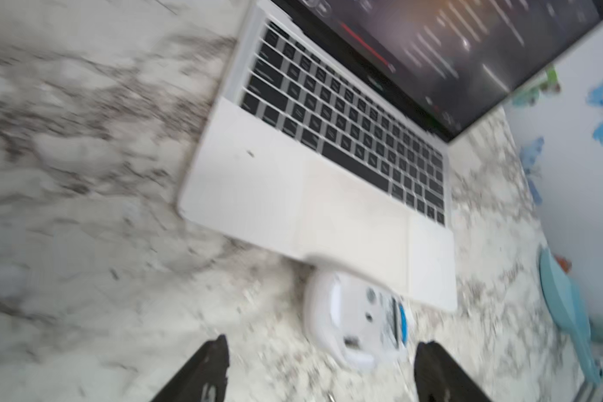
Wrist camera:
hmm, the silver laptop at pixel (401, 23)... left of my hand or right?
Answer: right
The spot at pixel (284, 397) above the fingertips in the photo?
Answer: No
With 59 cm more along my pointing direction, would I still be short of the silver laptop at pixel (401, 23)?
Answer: No
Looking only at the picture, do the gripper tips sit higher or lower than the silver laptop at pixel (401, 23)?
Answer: Lower
